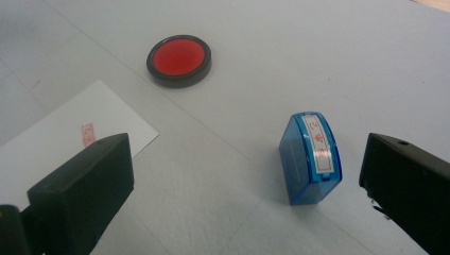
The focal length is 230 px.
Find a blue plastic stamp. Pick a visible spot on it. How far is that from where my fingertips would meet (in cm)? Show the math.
Where the fingertips would meet: at (242, 140), depth ≈ 11.2 cm
Blue plastic stamp: at (310, 156), depth ≈ 13.2 cm
Forward = object depth − fingertip depth = 13.2 − 11.2 = 2.0 cm
Right of the fingertips ≈ 4.0 cm
Down from the fingertips ≈ 1.0 cm
Distance = √(forward² + right² + down²) = √(2.0² + 4.0² + 1.0²) = 4.6 cm
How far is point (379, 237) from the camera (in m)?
0.158
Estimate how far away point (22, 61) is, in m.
0.276
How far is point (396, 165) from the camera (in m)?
0.075
